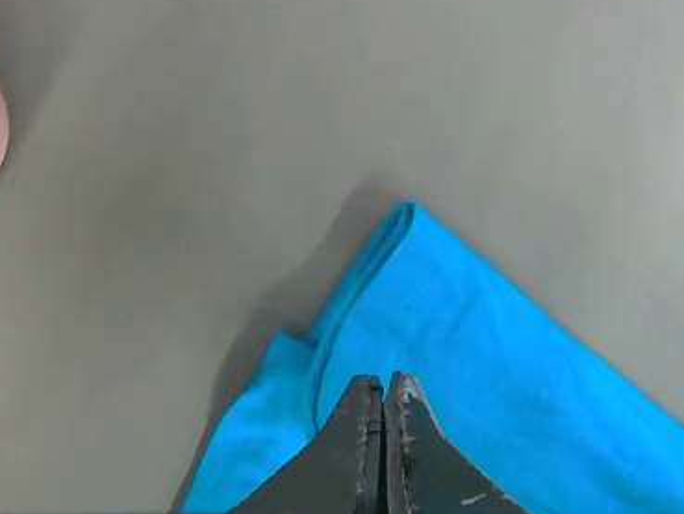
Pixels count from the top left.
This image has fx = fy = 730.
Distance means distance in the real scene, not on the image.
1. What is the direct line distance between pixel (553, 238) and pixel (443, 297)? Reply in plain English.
About 4.6 centimetres.
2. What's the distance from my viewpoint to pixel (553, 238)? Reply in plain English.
Roughly 25.1 centimetres from the viewpoint.
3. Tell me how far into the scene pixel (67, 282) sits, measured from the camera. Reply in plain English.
Depth: 21.4 centimetres.
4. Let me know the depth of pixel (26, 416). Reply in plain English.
It's roughly 21.3 centimetres from the lens.
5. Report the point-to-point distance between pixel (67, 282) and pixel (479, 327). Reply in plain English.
Around 13.1 centimetres.
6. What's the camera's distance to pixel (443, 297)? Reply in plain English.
Estimated at 24.2 centimetres.
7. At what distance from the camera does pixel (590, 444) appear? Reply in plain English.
Roughly 25.7 centimetres from the viewpoint.
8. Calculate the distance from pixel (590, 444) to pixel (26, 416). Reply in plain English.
Approximately 18.9 centimetres.
